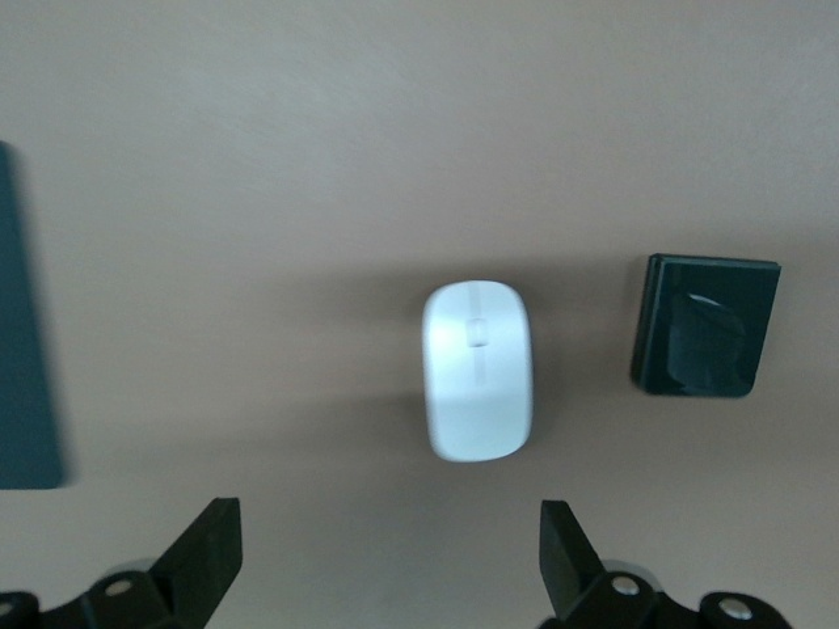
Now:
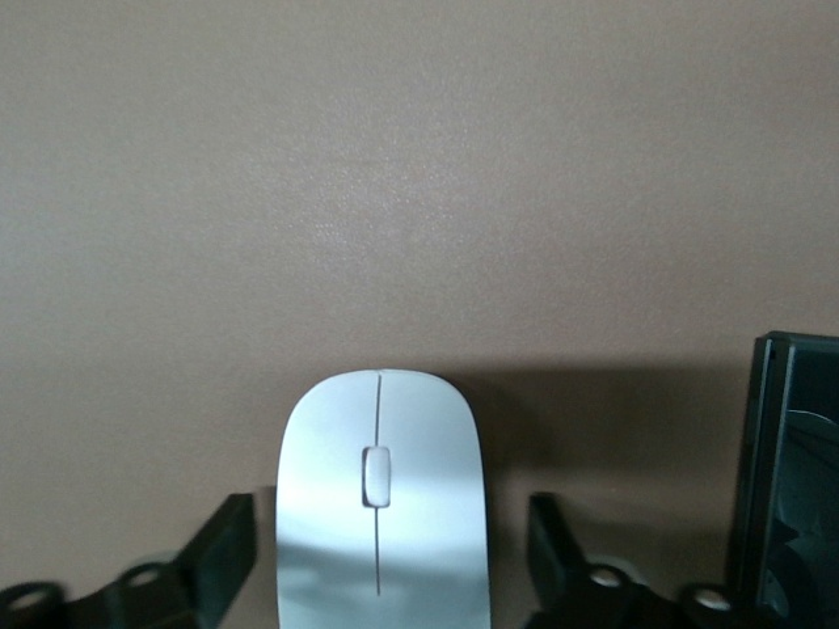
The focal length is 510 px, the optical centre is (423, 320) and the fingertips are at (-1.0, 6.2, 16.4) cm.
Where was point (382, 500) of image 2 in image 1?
[485, 342]
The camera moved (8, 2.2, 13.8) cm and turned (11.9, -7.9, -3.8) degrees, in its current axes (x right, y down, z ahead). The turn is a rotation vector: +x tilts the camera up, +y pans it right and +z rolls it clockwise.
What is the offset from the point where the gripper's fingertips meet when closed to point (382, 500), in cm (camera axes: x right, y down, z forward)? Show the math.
Same point in image 1: (485, 342)
Lens distortion: small
Without the rotation = (485, 342) rotated by (-11.9, 7.9, 3.8) degrees = (556, 460)
Shift in x = 556 - 382 = 174 px
Pixels from centre = 556 - 423 = 133 px
Depth = (focal length × move right - pixels from centre × move ahead) / shift = (510 × 8 - 133 × 13.8) / 174 = (4080 - 1835.4) / 174 = 2244.6 / 174 = 12.9 cm
Right of the camera = (x - centre x) × depth / focal length = (382 - 423) × 12.9 / 510 = -1.0 cm
Down from the camera = (y - centre y) × depth / focal length = (500 - 320) × 12.9 / 510 = 4.6 cm
Offset = (right, down, depth) - fingertips = (-1.0, 4.6, 12.9) - (-1.0, 6.2, 16.4) = (0.0, -1.6, -3.5) cm
Is that point where the fingertips would close? no
